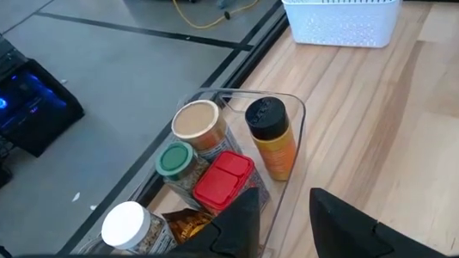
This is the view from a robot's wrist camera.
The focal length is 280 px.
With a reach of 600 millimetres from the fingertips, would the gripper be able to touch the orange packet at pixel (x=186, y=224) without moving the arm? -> yes
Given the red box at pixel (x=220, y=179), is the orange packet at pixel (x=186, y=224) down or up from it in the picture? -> down
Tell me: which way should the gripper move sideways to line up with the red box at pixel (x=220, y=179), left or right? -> left
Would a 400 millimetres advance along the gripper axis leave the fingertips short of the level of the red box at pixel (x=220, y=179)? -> no
